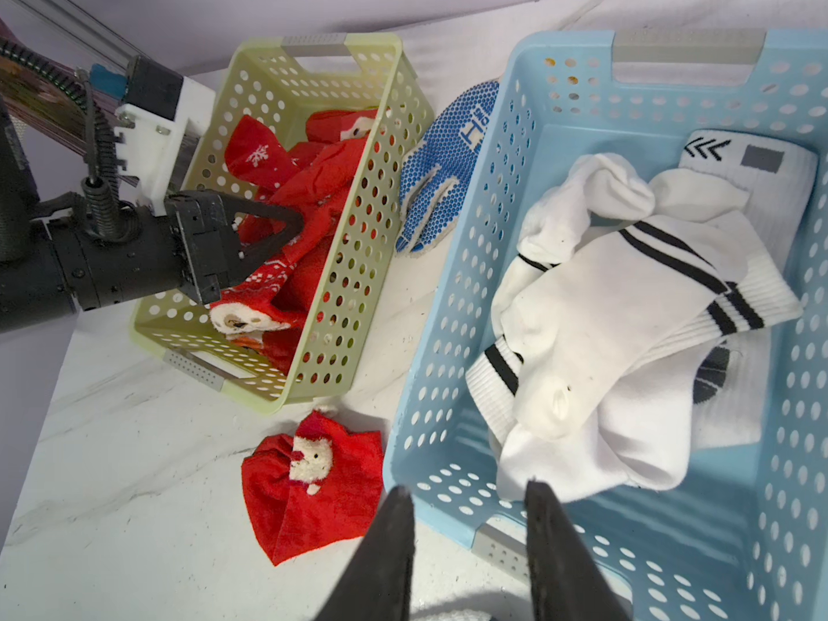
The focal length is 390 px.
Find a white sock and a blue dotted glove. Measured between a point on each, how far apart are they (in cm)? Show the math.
White sock: pixel (582, 323), depth: about 22.3 cm
Blue dotted glove: pixel (439, 164), depth: about 36.1 cm
Gap across the image: about 15.4 cm
Depth gap = 36.1 - 22.3 = 13.8 cm
Straight-line distance = sqrt(gap across the image^2 + depth gap^2) = sqrt(15.4^2 + 13.8^2) = 20.7 cm
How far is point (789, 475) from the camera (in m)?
0.201
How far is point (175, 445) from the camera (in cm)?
41.9
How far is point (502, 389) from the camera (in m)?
0.270
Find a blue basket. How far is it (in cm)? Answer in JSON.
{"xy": [725, 550], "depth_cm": 23.3}
